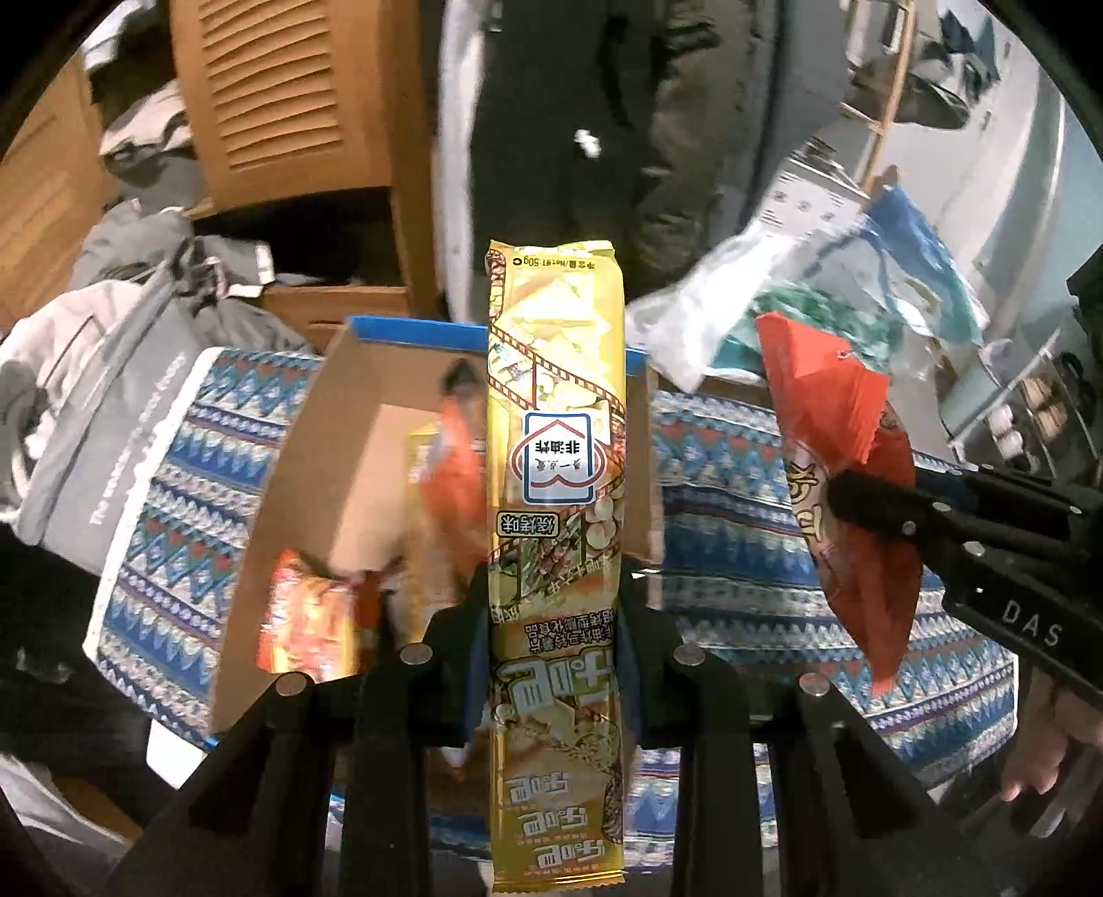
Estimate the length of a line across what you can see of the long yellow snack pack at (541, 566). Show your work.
Physical size ≈ 3.2 cm
Endpoints: (488, 566), (619, 566)
Size in the image = 619 − 488 = 131 px
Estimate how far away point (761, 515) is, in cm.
34.9
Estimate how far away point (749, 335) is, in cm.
45.5
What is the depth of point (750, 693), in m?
0.07
